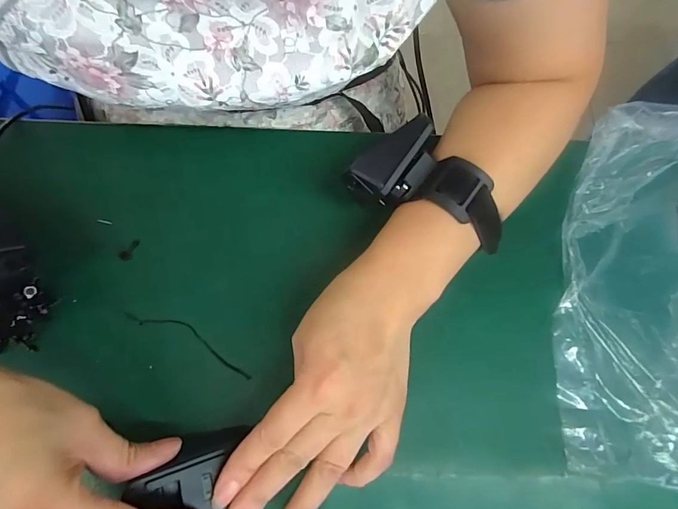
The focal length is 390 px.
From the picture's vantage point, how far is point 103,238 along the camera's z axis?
28.3cm

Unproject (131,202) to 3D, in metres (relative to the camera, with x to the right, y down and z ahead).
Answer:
(-0.155, -0.039, 0.290)

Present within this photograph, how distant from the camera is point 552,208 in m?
0.303

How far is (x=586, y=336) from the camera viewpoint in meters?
0.268

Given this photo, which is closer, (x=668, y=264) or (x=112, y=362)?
(x=112, y=362)

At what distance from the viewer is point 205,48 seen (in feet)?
0.684

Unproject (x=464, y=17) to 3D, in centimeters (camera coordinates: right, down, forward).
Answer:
(8.3, -15.6, 25.4)

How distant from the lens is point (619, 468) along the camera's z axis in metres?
0.235

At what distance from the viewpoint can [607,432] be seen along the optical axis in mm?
245

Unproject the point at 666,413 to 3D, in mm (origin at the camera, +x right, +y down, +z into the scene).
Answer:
(214, 104, 253)

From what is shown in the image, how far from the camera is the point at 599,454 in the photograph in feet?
0.788

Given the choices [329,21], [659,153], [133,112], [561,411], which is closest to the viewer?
[329,21]

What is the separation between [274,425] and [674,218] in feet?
1.082

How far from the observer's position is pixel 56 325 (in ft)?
0.860

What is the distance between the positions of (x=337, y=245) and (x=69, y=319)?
191 mm

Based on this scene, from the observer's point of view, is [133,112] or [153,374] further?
[133,112]

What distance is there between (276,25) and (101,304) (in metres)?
0.214

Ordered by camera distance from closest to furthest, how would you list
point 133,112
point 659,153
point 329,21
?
point 329,21 < point 659,153 < point 133,112

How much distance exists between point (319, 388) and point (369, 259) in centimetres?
7.8

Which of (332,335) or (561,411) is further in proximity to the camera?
(561,411)

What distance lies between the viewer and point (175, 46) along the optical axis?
20.7 cm

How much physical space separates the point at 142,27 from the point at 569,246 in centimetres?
30.2

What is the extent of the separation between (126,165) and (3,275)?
0.386ft
